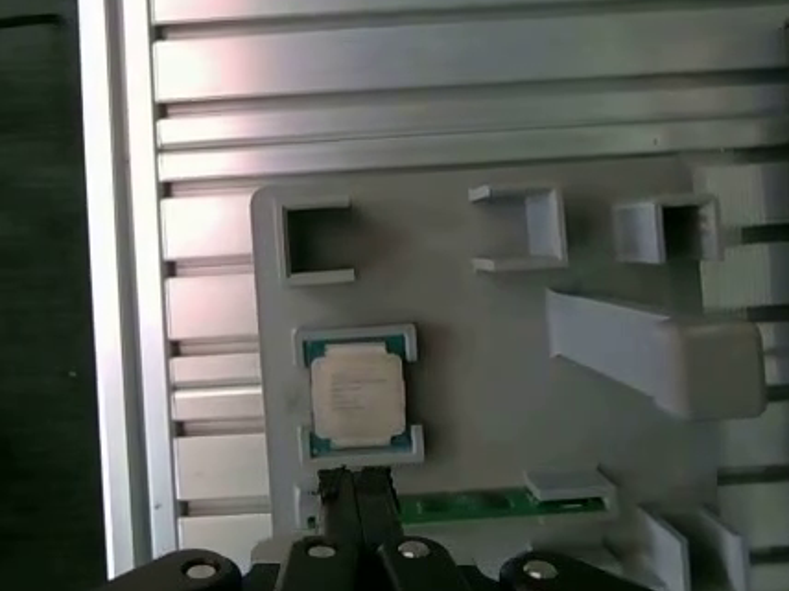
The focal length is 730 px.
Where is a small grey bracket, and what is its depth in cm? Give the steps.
Pixel: (664, 227)
Opposite edges: (615, 232), (719, 225)
Apparent size = √((719 − 615)² + (232 − 225)²) = 104 px
True size ≈ 4.6 cm
Depth = focal length × true size / apparent size = 730 × 4.6 / 104 = 32.3 cm
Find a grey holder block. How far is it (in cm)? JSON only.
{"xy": [701, 365], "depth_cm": 21.6}
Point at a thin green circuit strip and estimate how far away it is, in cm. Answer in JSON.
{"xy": [496, 503], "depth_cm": 34.0}
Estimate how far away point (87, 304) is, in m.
1.195
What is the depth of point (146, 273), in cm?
36.6
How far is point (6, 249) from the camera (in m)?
1.208
